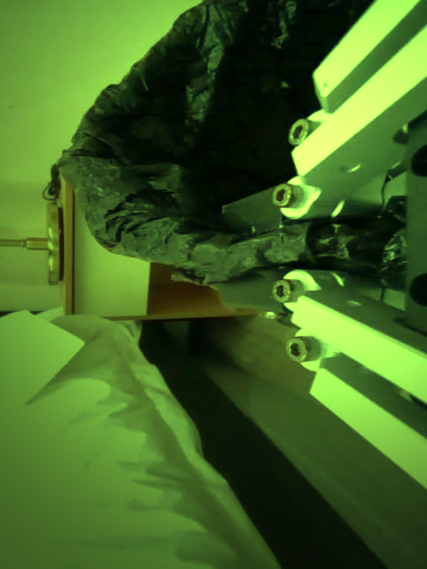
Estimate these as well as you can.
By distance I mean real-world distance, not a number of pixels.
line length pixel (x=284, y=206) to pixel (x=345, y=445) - 0.562 meters
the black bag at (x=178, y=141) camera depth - 0.177 meters
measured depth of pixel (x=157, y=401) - 0.511 meters
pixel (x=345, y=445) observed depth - 0.527 meters
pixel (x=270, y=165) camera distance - 0.191 meters
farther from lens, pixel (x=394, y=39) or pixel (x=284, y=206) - pixel (x=284, y=206)
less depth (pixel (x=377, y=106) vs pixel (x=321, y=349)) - pixel (x=377, y=106)
